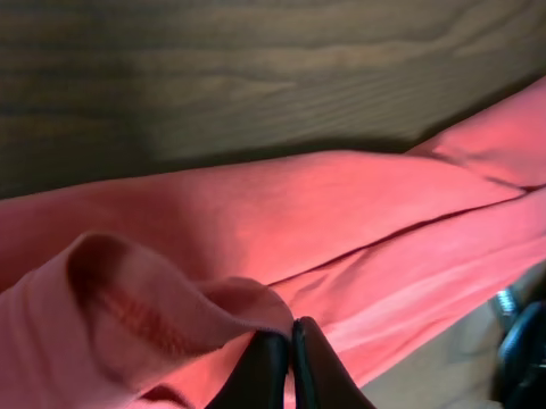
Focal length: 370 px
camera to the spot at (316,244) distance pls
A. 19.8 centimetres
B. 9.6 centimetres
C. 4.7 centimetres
A.

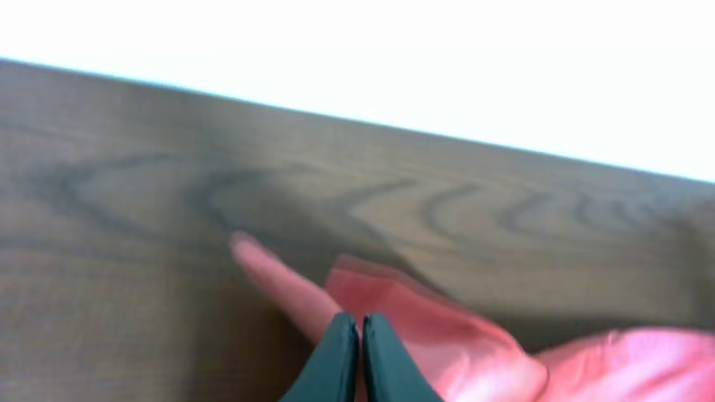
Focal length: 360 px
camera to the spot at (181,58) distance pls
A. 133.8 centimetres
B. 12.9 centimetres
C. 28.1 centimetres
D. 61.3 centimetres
C.

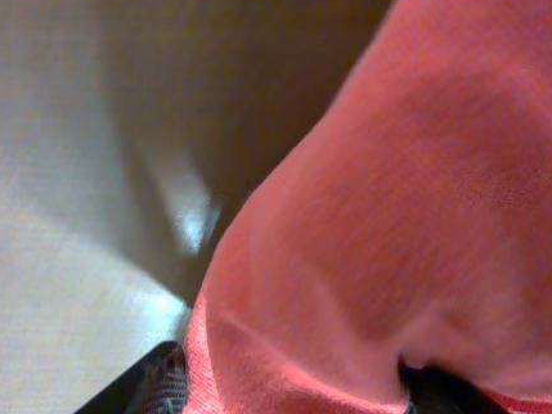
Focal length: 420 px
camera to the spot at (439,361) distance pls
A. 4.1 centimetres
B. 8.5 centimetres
B.

